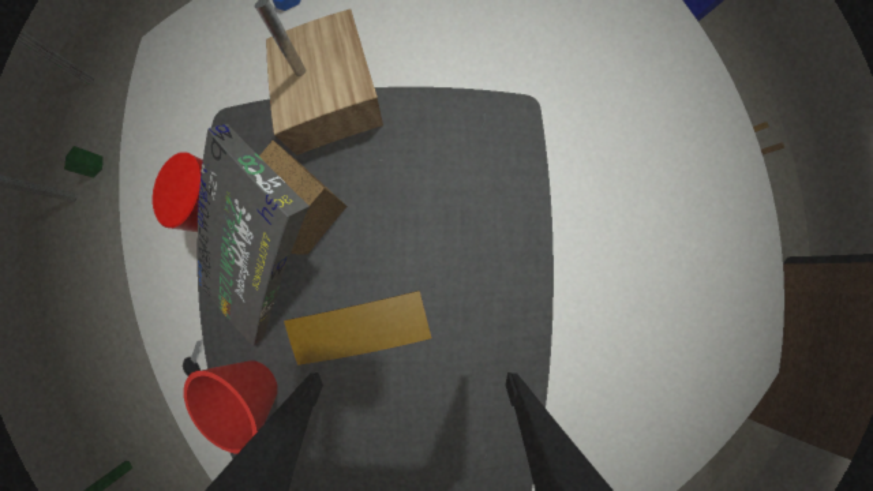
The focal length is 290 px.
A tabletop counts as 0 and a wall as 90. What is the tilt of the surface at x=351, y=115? 90 deg.
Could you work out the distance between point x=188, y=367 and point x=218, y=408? 6.3 cm.
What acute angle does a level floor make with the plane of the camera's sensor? 5 deg.
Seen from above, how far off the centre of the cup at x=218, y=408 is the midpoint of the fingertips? 12.2 cm.
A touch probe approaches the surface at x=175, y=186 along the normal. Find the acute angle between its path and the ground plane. 90 deg.
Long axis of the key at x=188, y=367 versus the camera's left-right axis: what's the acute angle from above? 56 deg.
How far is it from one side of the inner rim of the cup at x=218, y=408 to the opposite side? 5.1 cm.
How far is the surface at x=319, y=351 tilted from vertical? 90 deg.
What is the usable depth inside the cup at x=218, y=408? 5.0 cm.
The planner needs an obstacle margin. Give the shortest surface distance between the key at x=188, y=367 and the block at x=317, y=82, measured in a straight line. 16.4 cm.
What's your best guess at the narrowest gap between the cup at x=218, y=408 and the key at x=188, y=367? 3.9 cm.
